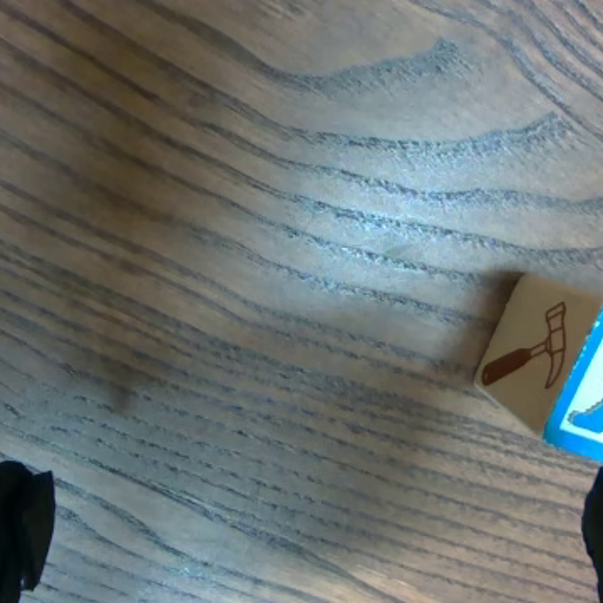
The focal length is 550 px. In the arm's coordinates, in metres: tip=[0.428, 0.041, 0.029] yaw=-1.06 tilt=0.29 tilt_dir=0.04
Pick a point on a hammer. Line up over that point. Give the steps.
Hammer: pixel (510, 362)
Going straight down, the gripper lands at: (274, 414)
Gap right in the image ≈ 0.052 m
Gap up in the image ≈ 0.015 m
Image right, in the arm's axes = (cos(yaw), sin(yaw)) = (cos(-1.06), sin(-1.06)) = (0.489, -0.872)
Image up, in the arm's axes = (-sin(yaw), cos(yaw)) = (0.872, 0.489)
Move = gap right × image right + gap up × image up = 0.052 × (0.489, -0.872) + 0.015 × (0.872, 0.489) = (0.039, -0.038) m
Target = tip + move = (0.428, 0.041) + (0.039, -0.038) = (0.467, 0.003) m
Distance to move = √(0.039² + (-0.038)²) = 0.054 m
Lined up before moving (within 0.02 m)? 0.054 ≥ 0.02, so no
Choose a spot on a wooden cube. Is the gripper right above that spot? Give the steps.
Wooden cube: pixel (595, 367)
Going straight down, the gripper lands at: (274, 414)
Gap right in the image ≈ 0.059 m
Gap up in the image ≈ 0.020 m
Image right, in the arm's axes = (cos(yaw), sin(yaw)) = (cos(-1.06), sin(-1.06)) = (0.489, -0.872)
Image up, in the arm's axes = (-sin(yaw), cos(yaw)) = (0.872, 0.489)
Move = gap right × image right + gap up × image up = 0.059 × (0.489, -0.872) + 0.020 × (0.872, 0.489) = (0.046, -0.042) m
Target = tip + move = (0.428, 0.041) + (0.046, -0.042) = (0.474, -0.001) m
Distance to move = √(0.046² + (-0.042)²) = 0.062 m
Lined up (within 0.02 m)? 0.062 ≥ 0.02, so no
